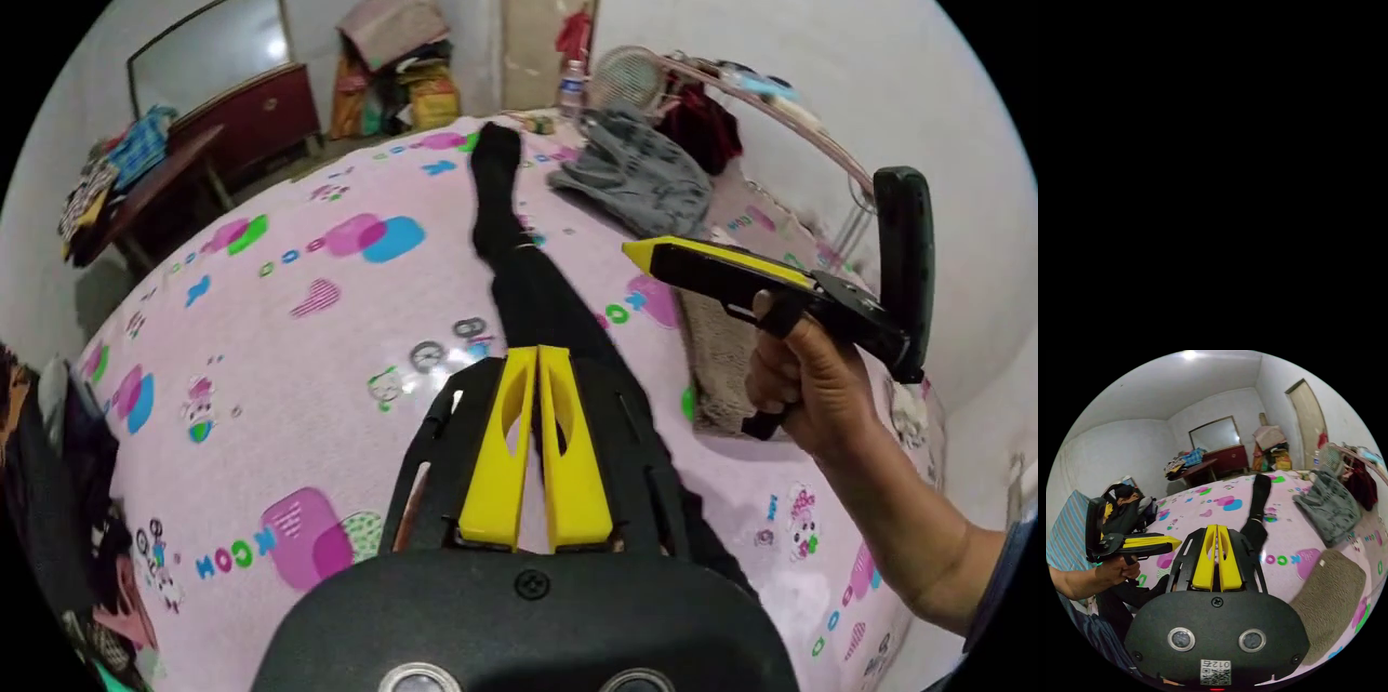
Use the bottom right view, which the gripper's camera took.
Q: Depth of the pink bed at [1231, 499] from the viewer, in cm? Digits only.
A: 70.9
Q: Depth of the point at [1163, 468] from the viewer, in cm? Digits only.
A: 251.5
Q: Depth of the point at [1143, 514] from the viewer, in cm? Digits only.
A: 89.3
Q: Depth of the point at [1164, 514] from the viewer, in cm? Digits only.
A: 94.7
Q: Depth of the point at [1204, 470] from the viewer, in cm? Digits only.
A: 224.1
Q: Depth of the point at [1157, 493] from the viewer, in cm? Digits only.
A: 244.6
